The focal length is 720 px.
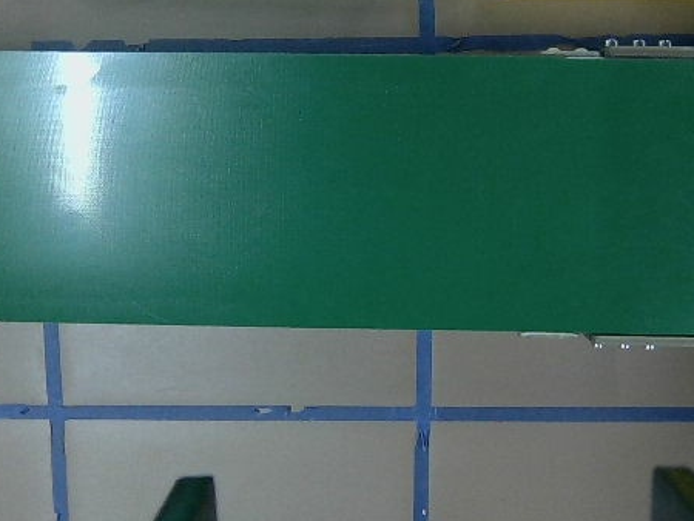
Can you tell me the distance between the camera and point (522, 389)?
0.473 meters

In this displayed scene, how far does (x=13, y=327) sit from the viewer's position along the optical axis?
48.7 centimetres

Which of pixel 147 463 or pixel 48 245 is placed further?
pixel 147 463

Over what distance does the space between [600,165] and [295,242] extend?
0.559ft

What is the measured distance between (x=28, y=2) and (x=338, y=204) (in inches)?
9.54

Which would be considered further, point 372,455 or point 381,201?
point 372,455

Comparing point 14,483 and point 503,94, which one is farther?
point 14,483

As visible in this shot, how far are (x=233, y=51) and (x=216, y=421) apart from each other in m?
0.243

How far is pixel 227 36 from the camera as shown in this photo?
0.446 metres

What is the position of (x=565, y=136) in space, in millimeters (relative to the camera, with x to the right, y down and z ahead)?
(117, -66, 377)

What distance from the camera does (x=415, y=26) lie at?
1.439 ft

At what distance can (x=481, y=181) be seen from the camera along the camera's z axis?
384mm

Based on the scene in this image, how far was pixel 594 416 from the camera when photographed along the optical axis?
1.554 feet

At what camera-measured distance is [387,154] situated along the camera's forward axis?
15.15 inches

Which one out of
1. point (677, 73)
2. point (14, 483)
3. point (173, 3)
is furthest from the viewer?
point (14, 483)

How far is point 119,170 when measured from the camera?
39.5cm

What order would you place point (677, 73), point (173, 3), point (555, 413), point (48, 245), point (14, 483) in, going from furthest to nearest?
point (14, 483), point (555, 413), point (173, 3), point (48, 245), point (677, 73)

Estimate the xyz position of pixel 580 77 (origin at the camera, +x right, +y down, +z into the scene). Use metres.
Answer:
(0.123, -0.097, 0.371)

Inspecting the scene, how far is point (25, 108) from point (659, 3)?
37.6 cm

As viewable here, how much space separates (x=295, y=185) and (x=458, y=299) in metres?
0.109

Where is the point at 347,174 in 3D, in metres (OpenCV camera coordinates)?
(0.000, -0.047, 0.388)

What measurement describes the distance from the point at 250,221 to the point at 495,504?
25.9 centimetres

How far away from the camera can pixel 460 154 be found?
38.2 cm
